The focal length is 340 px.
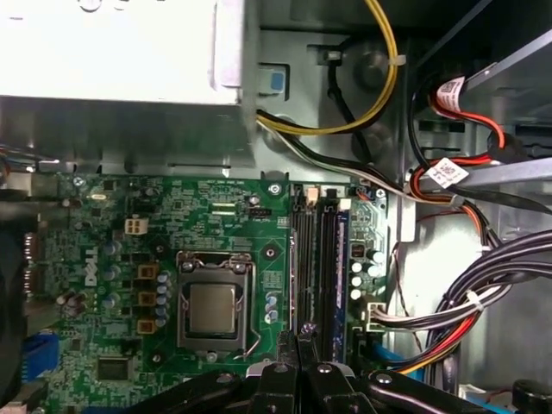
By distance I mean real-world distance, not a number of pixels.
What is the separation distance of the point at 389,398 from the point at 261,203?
155 millimetres

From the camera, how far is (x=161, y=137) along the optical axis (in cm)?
14.3

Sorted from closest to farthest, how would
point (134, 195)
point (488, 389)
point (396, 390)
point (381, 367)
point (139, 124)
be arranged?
point (396, 390) → point (139, 124) → point (381, 367) → point (134, 195) → point (488, 389)

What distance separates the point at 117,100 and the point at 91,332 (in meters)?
0.199

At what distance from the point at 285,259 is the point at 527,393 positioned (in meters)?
0.183

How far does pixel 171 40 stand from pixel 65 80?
30 millimetres

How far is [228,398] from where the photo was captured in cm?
10.0

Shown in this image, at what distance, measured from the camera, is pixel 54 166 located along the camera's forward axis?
0.768 feet

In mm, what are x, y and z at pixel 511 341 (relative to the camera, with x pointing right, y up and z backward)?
(180, -99, -258)

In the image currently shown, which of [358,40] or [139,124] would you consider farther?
[358,40]

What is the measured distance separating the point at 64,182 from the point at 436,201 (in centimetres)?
24.7

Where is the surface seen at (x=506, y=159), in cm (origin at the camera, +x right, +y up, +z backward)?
(10.9, 2.5, -16.0)

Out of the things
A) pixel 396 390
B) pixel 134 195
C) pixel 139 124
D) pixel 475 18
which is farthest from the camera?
pixel 134 195

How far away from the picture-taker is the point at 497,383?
0.257m

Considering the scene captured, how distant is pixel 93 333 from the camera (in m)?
0.233

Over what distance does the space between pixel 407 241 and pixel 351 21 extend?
0.155 meters

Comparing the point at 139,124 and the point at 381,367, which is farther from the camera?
the point at 381,367

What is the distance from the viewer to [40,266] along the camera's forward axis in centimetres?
23.1

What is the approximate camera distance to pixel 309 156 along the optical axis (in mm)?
227

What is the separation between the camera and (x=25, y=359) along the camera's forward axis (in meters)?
0.202

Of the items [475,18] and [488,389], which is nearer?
[475,18]

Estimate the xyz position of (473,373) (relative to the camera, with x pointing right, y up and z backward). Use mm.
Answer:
(152, -123, -258)

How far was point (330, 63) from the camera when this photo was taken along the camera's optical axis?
0.244 meters
